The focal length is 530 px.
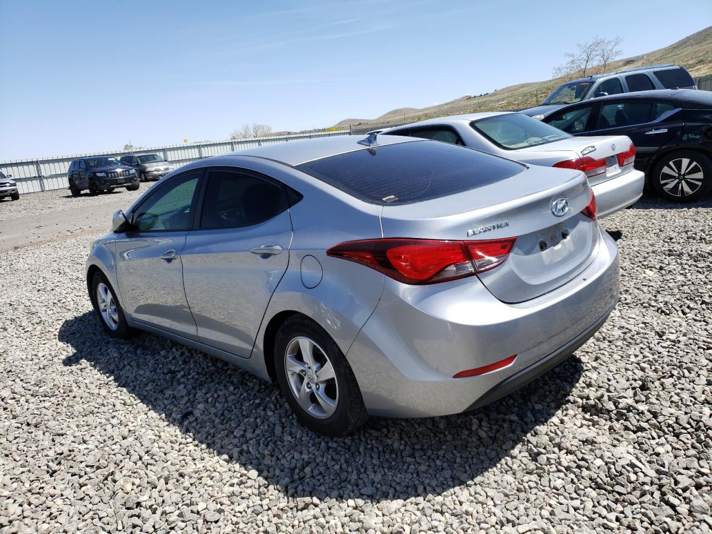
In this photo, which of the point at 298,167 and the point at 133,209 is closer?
the point at 298,167

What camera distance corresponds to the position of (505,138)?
6.58m

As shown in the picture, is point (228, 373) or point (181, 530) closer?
point (181, 530)

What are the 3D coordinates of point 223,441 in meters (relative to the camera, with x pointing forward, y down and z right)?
(3.25, 1.07, -0.81)

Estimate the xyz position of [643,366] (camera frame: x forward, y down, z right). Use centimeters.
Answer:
(343, 65, 186)

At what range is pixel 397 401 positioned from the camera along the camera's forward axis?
8.46ft

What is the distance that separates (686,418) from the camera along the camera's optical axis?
288 cm

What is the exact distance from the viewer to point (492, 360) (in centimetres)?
245

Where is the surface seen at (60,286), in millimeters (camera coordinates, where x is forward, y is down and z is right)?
(7656, 277, -4254)

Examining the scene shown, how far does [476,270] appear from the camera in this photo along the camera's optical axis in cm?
244

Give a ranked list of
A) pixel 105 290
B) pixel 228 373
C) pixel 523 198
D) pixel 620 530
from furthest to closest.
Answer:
pixel 105 290, pixel 228 373, pixel 523 198, pixel 620 530

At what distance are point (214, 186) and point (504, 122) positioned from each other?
4.47m

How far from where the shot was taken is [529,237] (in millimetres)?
2621

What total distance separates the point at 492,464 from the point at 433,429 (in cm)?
44

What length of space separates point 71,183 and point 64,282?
19489 mm

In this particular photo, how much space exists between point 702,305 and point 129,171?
23702 mm

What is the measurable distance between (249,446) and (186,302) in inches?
48.4

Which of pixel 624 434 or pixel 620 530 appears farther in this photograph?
pixel 624 434

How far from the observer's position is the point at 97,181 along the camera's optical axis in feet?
76.4

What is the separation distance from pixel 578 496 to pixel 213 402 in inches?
94.4

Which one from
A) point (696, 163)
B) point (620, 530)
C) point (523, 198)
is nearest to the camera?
point (620, 530)

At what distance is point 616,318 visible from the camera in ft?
13.8

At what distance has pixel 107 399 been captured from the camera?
3.98 m
